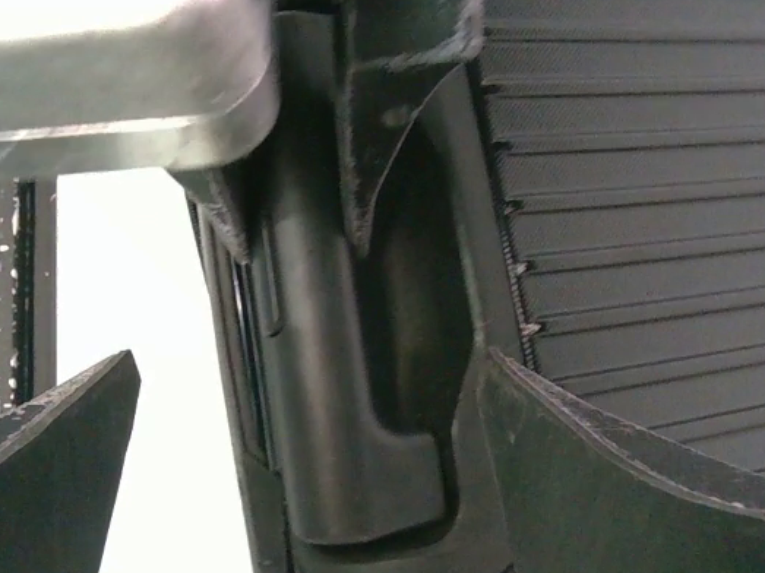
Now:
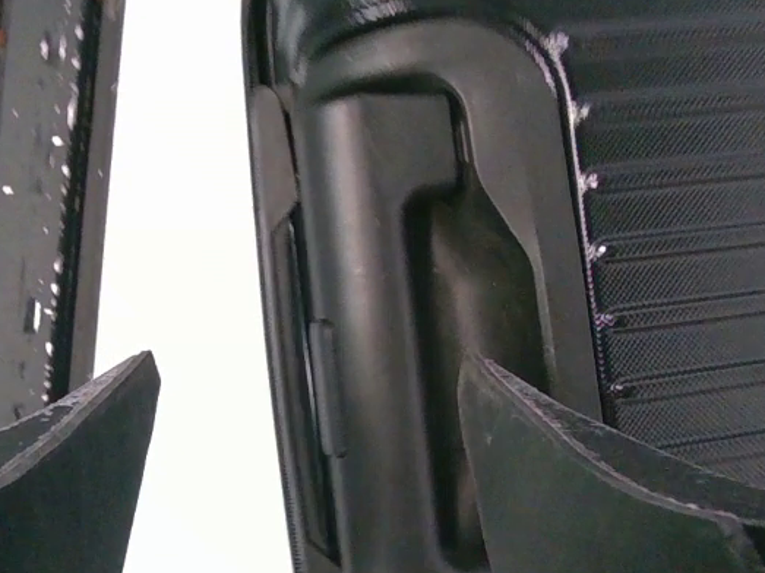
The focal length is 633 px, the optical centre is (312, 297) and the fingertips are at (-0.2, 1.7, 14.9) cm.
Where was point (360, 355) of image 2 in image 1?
[308, 356]
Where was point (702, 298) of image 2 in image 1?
[611, 302]
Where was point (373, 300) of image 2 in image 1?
[319, 308]
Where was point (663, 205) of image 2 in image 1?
[567, 227]
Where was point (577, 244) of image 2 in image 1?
[499, 262]
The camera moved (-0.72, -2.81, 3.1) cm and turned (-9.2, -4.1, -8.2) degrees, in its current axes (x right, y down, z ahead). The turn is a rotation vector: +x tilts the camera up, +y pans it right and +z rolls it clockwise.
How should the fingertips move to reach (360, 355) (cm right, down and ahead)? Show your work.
In image 1: (308, 356)
Lens distortion: small
Without the rotation = (308, 356) rotated by (9.2, 4.1, 8.2) degrees = (352, 257)
Parallax in y = 257 - 355 = -98 px
Pixels from centre = 257 - 297 = -40 px
Depth = (focal length * move down - pixels from centre * move ahead) / parallax = (633 * (-2.81) - (-40) * 3.1) / (-98) = (-1778.73 - (-124)) / (-98) = -1654.73 / (-98) = 16.9 cm
Right of the camera = (x - centre x) * depth / focal length = (360 - 312) * 16.9 / 633 = 1.3 cm
Down from the camera = (y - centre y) * depth / focal length = (355 - 297) * 16.9 / 633 = 1.5 cm
From the fingertips = (right, down, depth) - fingertips = (1.3, 1.5, 16.9) - (-0.2, 1.7, 14.9) = (1.5, -0.2, 2.0) cm
Between the fingers? maybe
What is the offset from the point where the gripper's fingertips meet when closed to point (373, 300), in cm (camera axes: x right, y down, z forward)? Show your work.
In image 1: (319, 308)
Lens distortion: small
Without the rotation = (319, 308) rotated by (9.2, 4.1, 8.2) degrees = (370, 210)
Parallax in y = 210 - 300 = -90 px
Pixels from centre = 210 - 297 = -87 px
Depth = (focal length * move down - pixels from centre * move ahead) / parallax = (633 * (-2.81) - (-87) * 3.1) / (-90) = (-1778.73 - (-269.7)) / (-90) = -1509.03 / (-90) = 16.8 cm
Right of the camera = (x - centre x) * depth / focal length = (373 - 312) * 16.8 / 633 = 1.6 cm
Down from the camera = (y - centre y) * depth / focal length = (300 - 297) * 16.8 / 633 = 0.1 cm
From the fingertips = (right, down, depth) - fingertips = (1.6, 0.1, 16.8) - (-0.2, 1.7, 14.9) = (1.8, -1.6, 1.9) cm
Between the fingers? no
